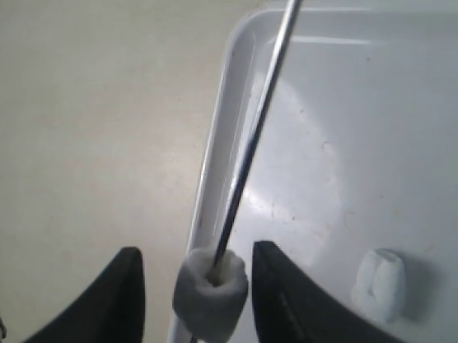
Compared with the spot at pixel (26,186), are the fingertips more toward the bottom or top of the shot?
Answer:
The fingertips are nearer the bottom of the shot than the spot at pixel (26,186).
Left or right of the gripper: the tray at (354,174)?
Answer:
The lateral correction needed for the tray at (354,174) is to the right.
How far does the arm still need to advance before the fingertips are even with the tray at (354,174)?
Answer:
To be level with the tray at (354,174), the gripper must still advance 3.3 in.
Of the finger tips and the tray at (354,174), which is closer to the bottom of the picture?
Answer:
The finger tips are closer to the bottom edge than the tray at (354,174).
